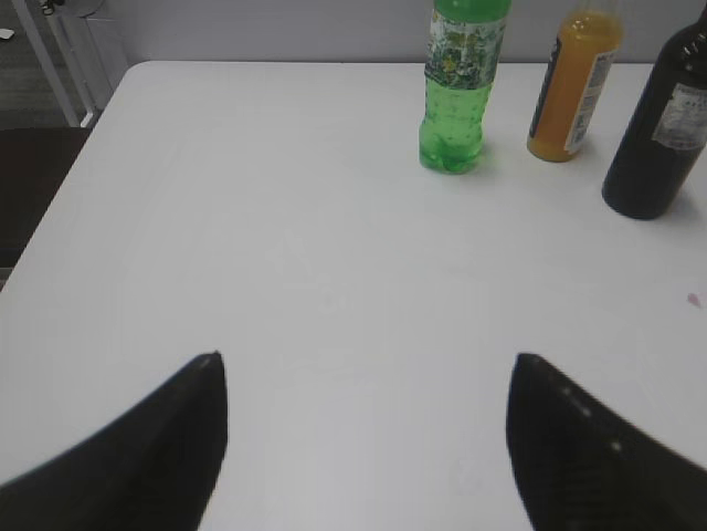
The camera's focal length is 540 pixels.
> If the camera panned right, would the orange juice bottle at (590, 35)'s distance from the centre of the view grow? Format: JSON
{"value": "no"}
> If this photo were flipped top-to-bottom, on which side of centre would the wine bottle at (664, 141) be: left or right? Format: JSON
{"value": "right"}
